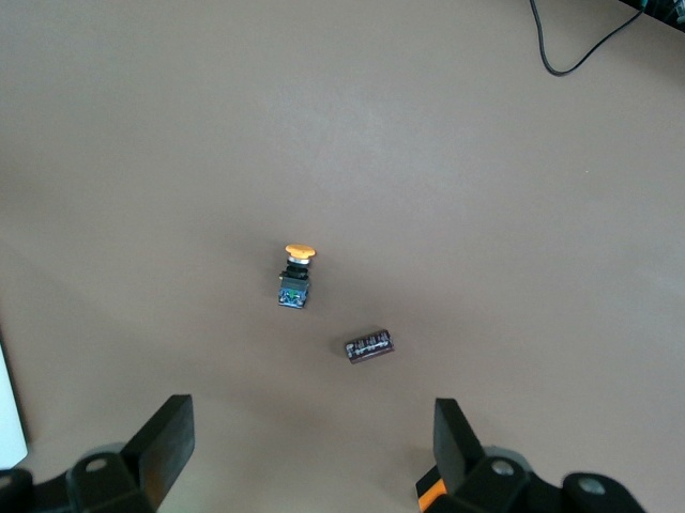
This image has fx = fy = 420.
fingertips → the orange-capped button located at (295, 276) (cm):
38.1
